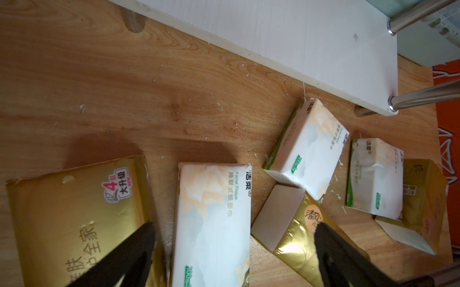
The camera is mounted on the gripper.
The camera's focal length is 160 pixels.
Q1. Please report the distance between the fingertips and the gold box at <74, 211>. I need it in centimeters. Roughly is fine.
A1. ~12 centimeters

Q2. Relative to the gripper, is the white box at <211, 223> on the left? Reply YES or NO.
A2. YES

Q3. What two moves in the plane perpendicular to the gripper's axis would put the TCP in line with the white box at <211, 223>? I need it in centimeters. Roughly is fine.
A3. left by 2 centimeters, down by 7 centimeters

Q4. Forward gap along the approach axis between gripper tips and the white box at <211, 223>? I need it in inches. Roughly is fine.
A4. ~2 inches

